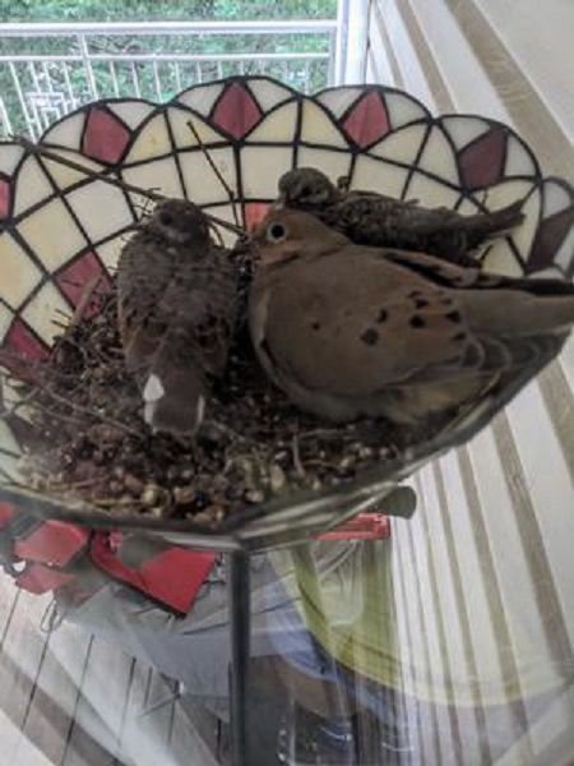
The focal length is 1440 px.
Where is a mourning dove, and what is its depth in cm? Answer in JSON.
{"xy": [394, 218], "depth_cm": 91.0}
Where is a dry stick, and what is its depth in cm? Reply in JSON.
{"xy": [109, 179], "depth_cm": 100.5}
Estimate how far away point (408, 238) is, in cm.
90.4
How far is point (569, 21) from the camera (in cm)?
111.0
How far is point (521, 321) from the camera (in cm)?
76.0
